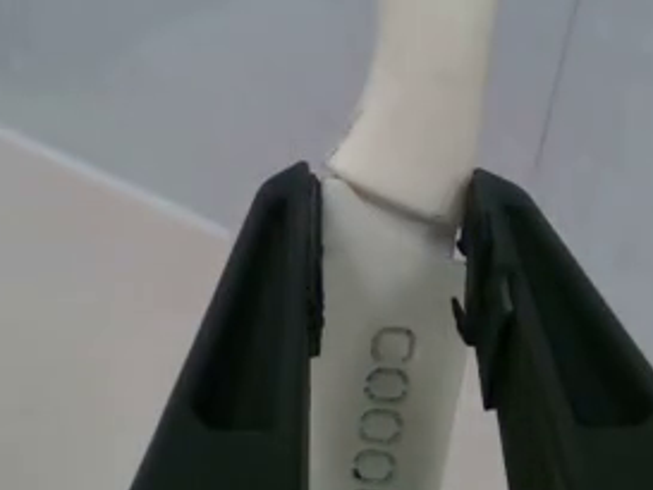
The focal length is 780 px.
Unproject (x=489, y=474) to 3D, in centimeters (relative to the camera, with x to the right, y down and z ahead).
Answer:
(10.5, 14.8, 50.9)

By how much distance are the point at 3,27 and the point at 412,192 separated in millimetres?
679

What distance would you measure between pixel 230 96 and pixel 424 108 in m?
0.492

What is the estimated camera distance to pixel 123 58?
63.2 cm

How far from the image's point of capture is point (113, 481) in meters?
0.500

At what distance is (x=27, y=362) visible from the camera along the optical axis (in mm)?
571

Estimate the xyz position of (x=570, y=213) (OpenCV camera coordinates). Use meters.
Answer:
(0.148, -0.019, 0.471)

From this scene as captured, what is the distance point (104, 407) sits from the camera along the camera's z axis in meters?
0.542

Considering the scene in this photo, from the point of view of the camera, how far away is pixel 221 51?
56.8cm

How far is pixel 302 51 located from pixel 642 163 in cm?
23.1

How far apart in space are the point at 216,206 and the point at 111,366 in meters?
0.167

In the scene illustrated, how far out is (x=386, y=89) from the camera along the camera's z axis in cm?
11.7

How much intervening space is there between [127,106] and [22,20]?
0.410ft

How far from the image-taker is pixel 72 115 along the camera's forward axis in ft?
2.347

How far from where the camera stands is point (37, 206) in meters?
0.697

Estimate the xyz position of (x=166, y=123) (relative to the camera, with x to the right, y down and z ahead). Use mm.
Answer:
(-132, -101, 647)

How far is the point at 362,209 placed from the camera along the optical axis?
0.398 ft

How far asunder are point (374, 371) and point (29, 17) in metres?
0.638
